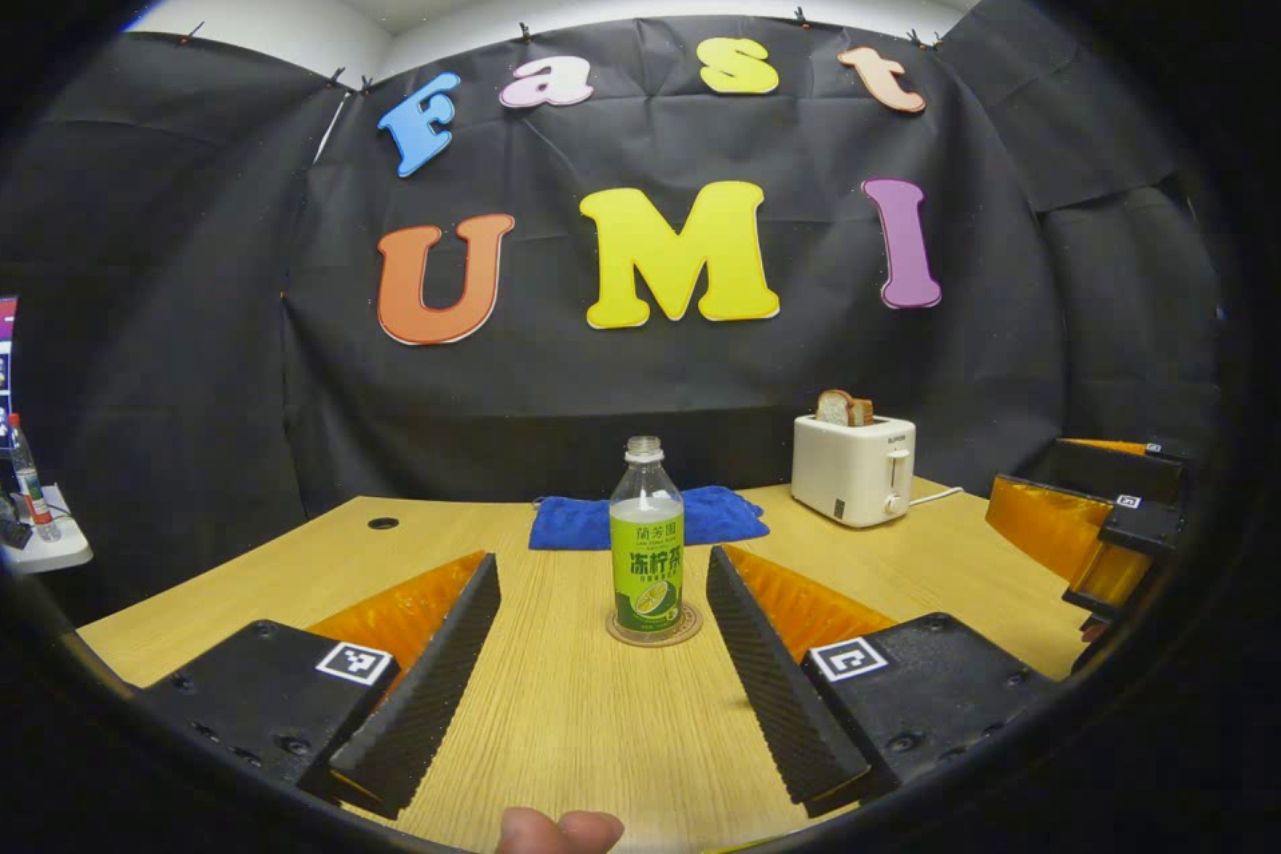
Prompt: Planning a pinch grasp on the bottle: how wide is it? Round it.
Response: 5cm

